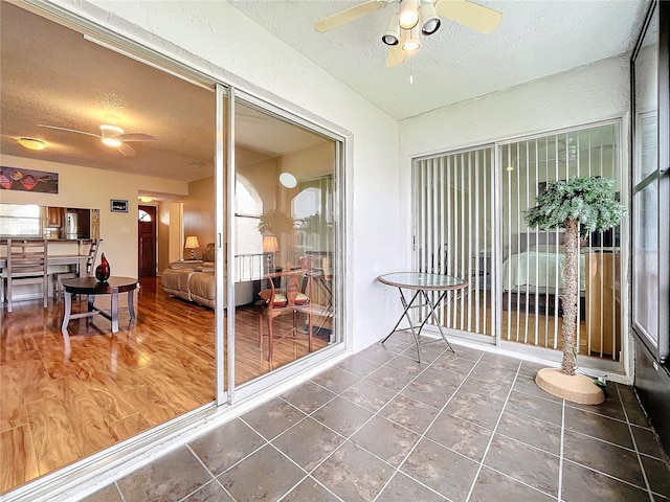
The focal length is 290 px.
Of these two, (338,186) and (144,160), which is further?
(144,160)

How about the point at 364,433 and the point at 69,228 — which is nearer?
the point at 364,433

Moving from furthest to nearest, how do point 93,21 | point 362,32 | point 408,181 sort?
point 408,181
point 362,32
point 93,21

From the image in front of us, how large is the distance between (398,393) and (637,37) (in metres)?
3.12

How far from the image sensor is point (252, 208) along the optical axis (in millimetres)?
2117

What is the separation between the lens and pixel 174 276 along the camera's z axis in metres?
5.20

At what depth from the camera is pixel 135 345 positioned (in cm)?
302

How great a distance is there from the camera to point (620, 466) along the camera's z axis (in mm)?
1428

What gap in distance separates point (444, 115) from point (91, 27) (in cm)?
302

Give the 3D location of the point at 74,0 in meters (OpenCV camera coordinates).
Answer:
(-1.13, -1.08, 1.24)

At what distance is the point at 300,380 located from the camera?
229 centimetres

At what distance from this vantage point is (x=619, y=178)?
2330 millimetres

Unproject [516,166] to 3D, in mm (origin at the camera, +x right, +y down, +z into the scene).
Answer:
(1811, -840, 2848)

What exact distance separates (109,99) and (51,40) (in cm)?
105

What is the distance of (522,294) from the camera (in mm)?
2846

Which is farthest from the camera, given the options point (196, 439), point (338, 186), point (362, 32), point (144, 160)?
point (144, 160)

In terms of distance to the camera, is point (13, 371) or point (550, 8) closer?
point (550, 8)

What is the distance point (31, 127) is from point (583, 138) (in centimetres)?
644

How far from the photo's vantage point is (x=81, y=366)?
2.50m

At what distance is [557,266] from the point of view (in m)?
2.65

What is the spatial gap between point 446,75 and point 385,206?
136 cm

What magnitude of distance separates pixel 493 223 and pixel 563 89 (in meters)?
1.28

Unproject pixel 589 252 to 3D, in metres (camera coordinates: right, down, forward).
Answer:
(2.26, 0.01, 2.53)
